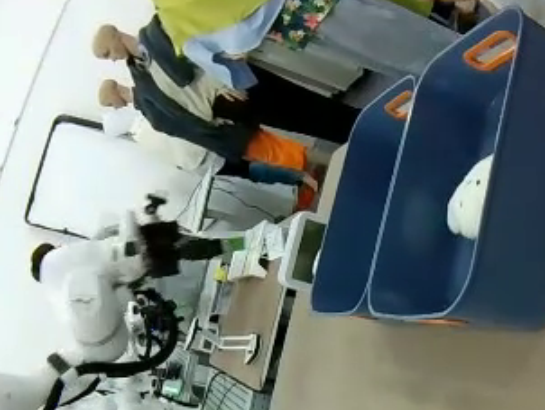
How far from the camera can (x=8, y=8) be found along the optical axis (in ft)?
14.648

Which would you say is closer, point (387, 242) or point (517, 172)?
point (517, 172)

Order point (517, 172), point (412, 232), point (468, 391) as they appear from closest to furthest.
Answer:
point (517, 172) → point (468, 391) → point (412, 232)

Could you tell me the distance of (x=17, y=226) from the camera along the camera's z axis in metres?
4.611

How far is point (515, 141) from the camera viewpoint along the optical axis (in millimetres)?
481

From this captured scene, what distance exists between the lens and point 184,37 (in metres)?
2.342

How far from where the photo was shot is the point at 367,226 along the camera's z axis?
0.857 m

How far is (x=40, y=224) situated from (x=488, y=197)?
4.755 metres

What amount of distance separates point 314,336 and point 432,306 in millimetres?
452

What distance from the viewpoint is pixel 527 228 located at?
481 mm

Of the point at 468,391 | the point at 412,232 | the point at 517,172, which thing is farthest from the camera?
the point at 412,232

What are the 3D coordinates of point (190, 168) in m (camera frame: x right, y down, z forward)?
(-0.637, -0.285, 5.055)

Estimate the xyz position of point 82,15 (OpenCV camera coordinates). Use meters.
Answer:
(-1.450, -1.430, 4.681)

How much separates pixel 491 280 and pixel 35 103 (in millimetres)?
4649

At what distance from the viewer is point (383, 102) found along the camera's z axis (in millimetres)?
824

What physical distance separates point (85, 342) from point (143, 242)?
0.594 feet

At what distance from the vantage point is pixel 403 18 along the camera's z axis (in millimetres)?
2237

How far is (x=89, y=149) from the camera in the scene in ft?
16.375

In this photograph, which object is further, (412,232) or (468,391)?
(412,232)

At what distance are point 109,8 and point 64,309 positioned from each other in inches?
165.61

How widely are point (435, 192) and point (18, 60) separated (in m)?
4.495

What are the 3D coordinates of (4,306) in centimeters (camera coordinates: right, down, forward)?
(-200.7, 67.6, 457.2)
